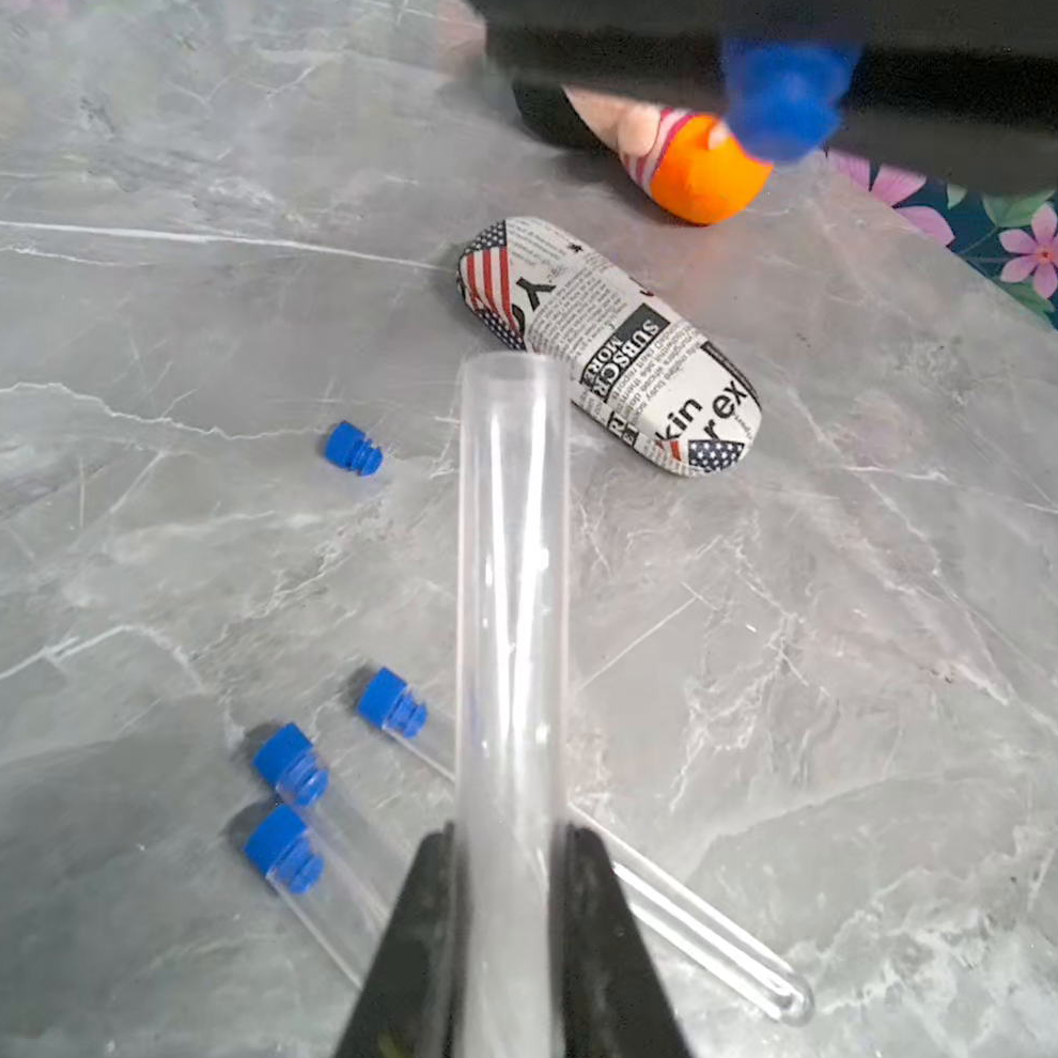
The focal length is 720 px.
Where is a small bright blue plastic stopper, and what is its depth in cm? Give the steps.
Position in the image: (283, 855)
Edges: (259, 825), (315, 881)
Size in pixels = sqrt((315 - 259)^2 + (881 - 825)^2) = 79 px
Physical size: about 2.1 cm
Depth = focal length * physical size / size in pixels = 720 * 2.1 / 79 = 19.1 cm
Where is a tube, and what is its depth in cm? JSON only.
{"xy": [675, 914], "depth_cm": 22.5}
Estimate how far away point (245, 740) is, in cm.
22.4
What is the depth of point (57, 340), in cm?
29.1
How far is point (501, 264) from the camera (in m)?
0.337
